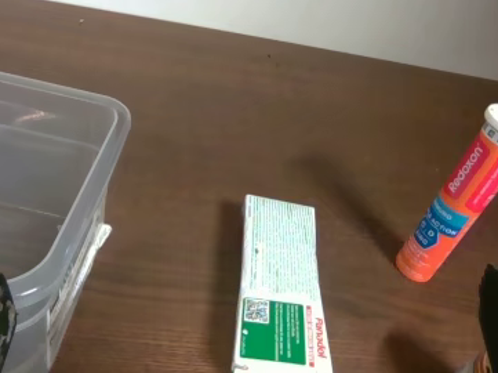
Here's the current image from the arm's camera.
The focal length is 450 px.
The green-and-white box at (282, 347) is positioned to the gripper's right.
According to the wrist camera, the green-and-white box sits relative to the claw's center line at 12.3 cm down.
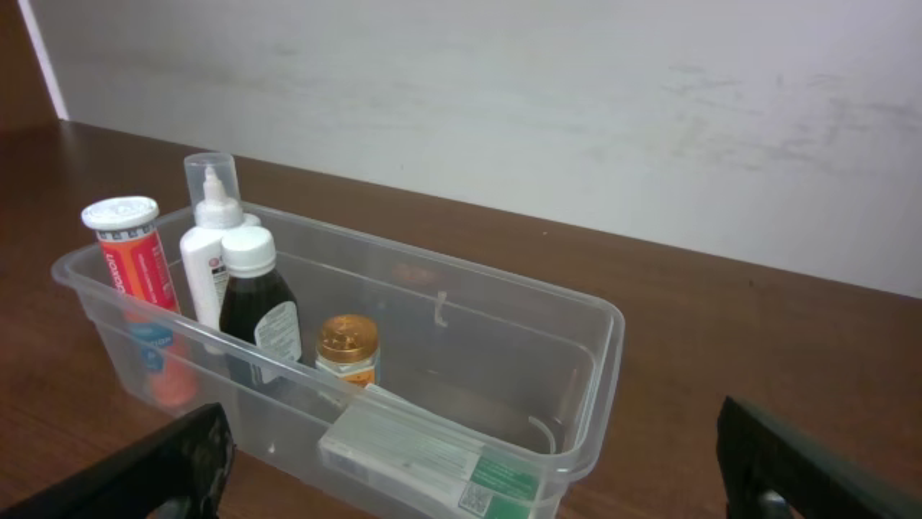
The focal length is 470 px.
The container at (500, 351) is positioned to the gripper's right.
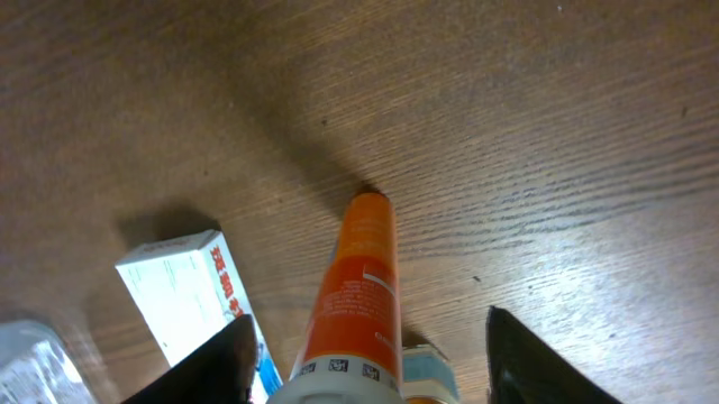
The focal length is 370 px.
The box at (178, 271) is positioned to the gripper's left.
